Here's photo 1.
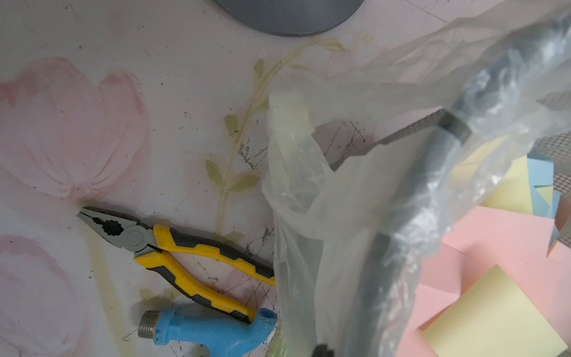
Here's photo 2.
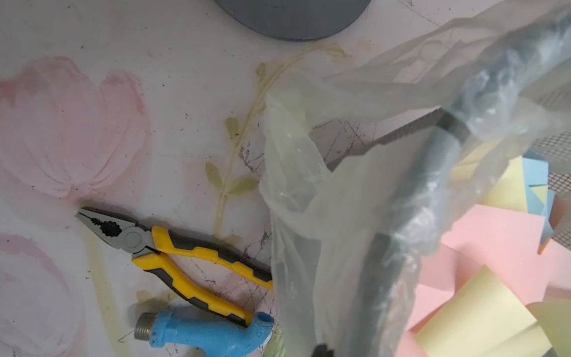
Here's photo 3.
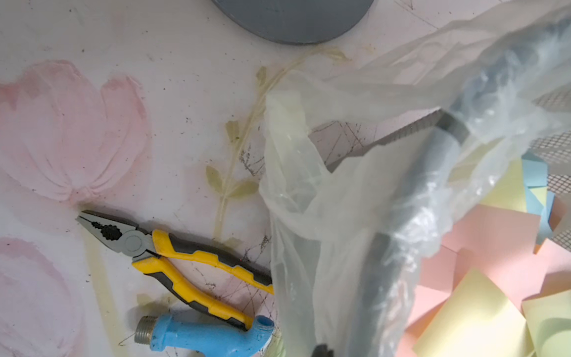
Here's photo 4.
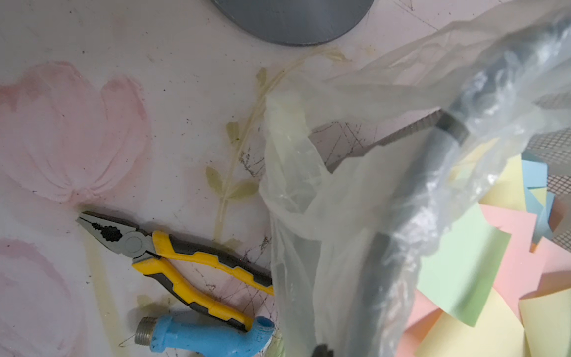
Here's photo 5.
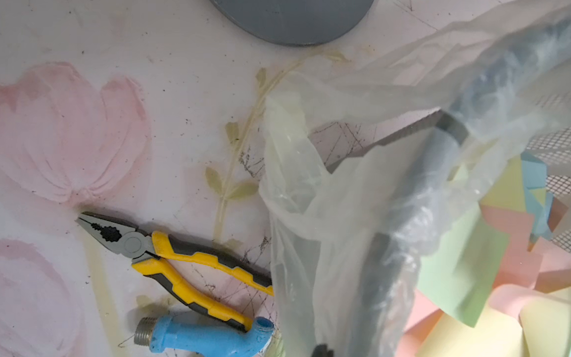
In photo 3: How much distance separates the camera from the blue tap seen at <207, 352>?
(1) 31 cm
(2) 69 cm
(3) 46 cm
(1) 31 cm
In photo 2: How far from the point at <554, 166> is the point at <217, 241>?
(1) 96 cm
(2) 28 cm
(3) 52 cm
(2) 28 cm
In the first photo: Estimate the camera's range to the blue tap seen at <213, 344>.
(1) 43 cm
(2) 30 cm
(2) 30 cm
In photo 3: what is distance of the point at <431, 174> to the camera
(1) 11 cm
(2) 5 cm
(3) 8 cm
(3) 8 cm
